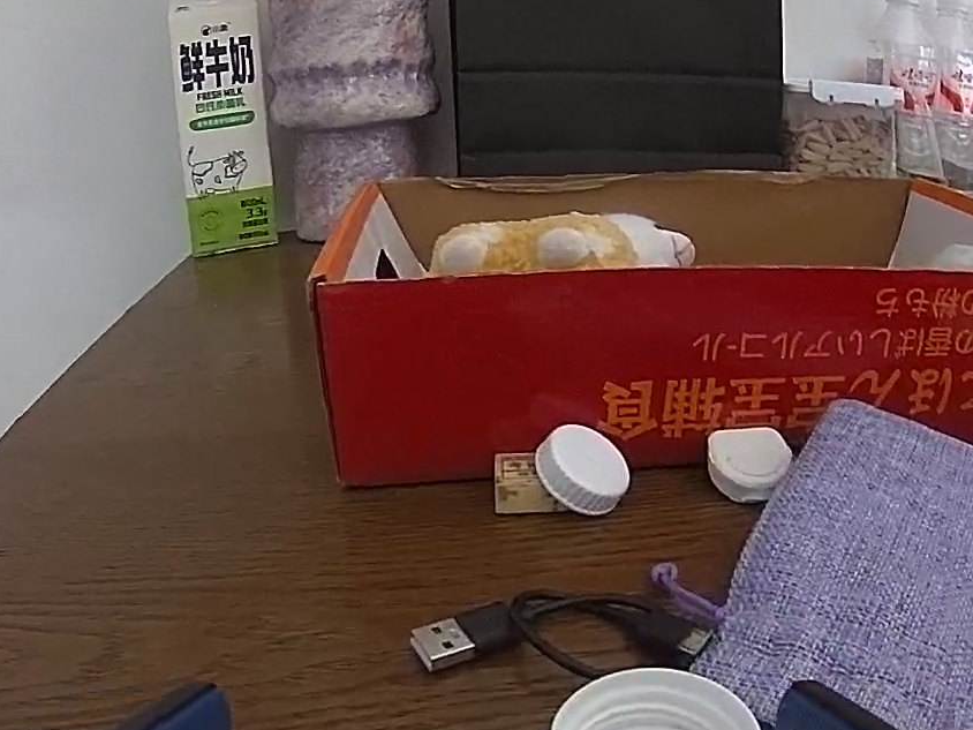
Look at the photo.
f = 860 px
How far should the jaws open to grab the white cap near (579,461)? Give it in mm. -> about 29 millimeters
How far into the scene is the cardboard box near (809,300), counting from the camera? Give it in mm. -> about 262 millimeters
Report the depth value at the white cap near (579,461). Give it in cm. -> about 26.3 centimeters
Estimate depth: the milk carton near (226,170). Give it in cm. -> about 63.0 centimeters
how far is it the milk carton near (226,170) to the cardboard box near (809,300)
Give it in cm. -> about 52.2 centimeters
